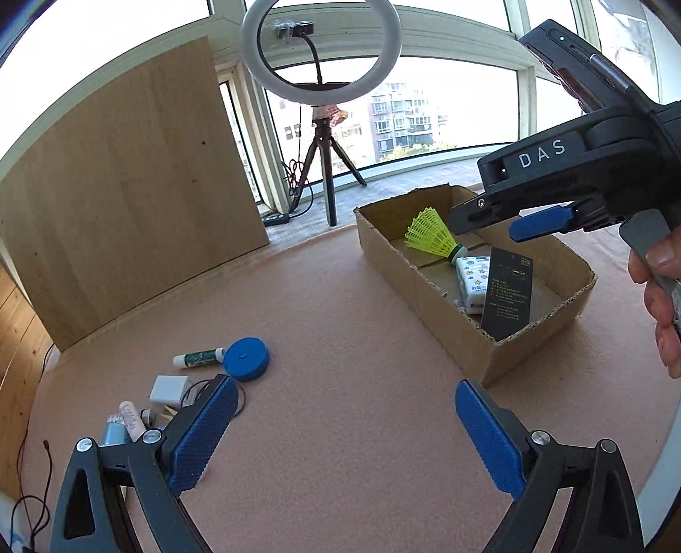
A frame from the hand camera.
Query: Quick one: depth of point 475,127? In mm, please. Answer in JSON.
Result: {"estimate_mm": 719}
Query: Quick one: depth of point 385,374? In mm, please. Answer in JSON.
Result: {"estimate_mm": 235}
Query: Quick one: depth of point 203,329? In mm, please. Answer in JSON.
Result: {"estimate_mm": 327}
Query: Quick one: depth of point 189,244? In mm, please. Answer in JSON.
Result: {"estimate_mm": 418}
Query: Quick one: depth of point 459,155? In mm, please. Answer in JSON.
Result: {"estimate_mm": 707}
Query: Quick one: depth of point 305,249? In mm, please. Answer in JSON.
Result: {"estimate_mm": 427}
